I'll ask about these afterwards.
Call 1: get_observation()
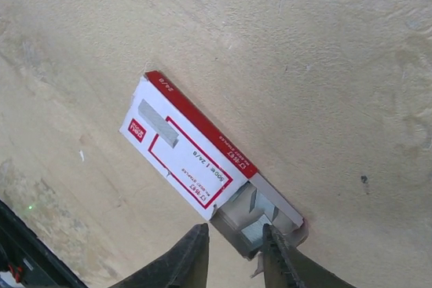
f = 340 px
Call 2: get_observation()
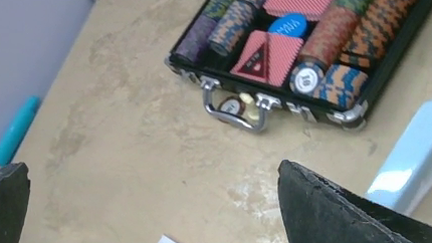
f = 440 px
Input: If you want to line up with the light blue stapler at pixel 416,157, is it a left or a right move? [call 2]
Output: right
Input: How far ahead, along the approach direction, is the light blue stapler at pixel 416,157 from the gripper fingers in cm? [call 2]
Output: 13.4 cm
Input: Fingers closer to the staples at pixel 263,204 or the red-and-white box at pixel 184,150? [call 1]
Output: the staples
